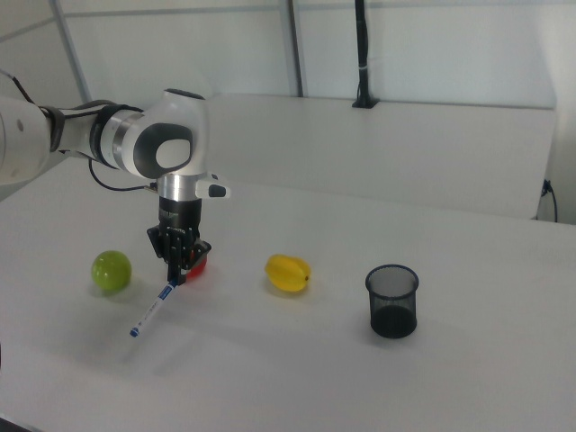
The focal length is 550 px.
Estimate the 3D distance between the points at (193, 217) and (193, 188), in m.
0.059
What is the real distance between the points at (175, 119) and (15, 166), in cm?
28.0
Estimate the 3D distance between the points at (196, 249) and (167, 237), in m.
0.061
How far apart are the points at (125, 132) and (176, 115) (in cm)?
8.7
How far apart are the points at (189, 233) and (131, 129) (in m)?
0.232
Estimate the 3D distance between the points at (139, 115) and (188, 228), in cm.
22.7
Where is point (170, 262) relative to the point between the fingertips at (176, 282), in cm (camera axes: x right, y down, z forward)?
-0.8, -4.0, -2.0
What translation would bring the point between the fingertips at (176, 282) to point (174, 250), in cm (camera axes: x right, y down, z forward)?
-0.1, -6.2, -2.1
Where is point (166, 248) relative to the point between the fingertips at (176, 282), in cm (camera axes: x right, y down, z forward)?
-1.3, -6.6, -3.4
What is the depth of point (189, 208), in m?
0.956
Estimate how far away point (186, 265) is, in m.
1.001
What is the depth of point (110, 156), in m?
0.852
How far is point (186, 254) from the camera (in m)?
1.011
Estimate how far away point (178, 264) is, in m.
1.012
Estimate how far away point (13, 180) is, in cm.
66.3
